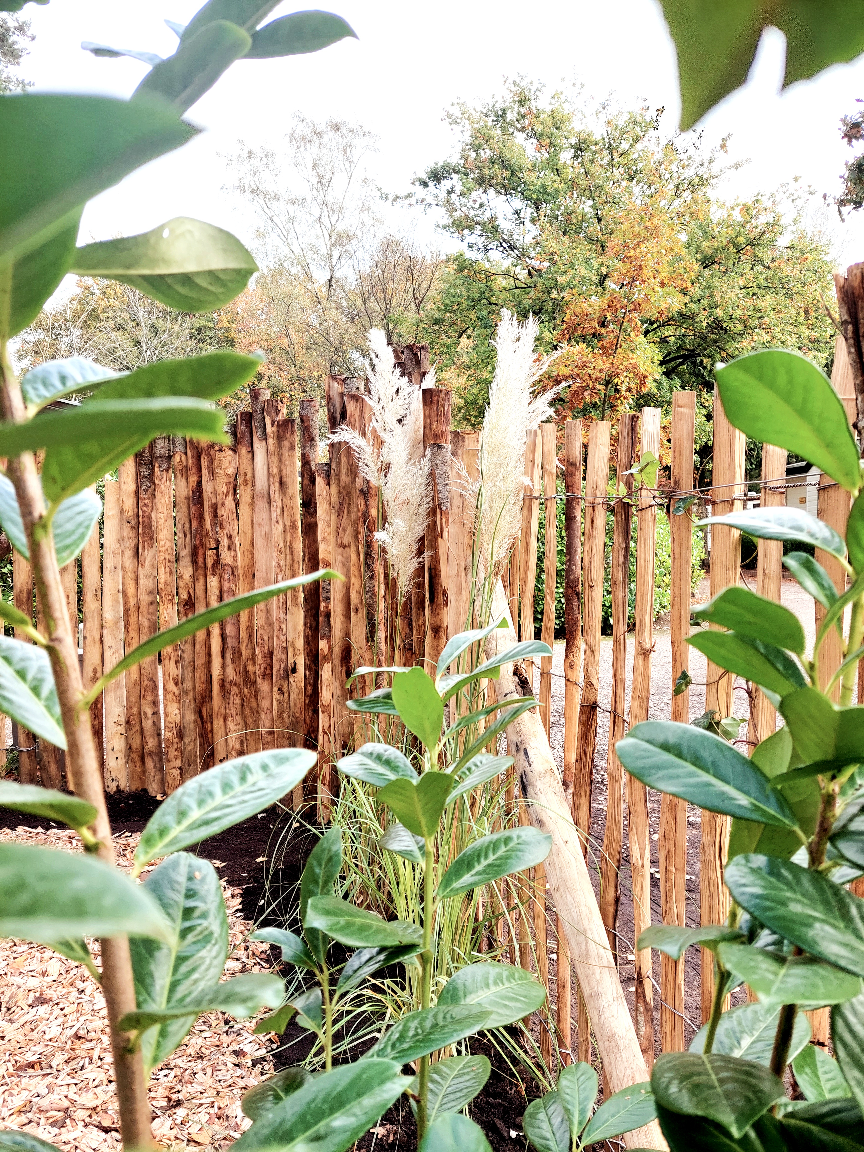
camera-to-green leaf at pixel x=202, y=623 distance ... 17 in
the spot at x=861, y=40 depth estimate ... 14 in
sensor-to-glossy green leaf at pixel x=184, y=949 distance ... 19 in
measured distance the glossy green leaf at pixel x=184, y=949 to the green leaf at pixel x=202, y=623 ... 7 in
the spot at x=55, y=875/the spot at x=683, y=10 closer to camera ... The spot at x=55, y=875
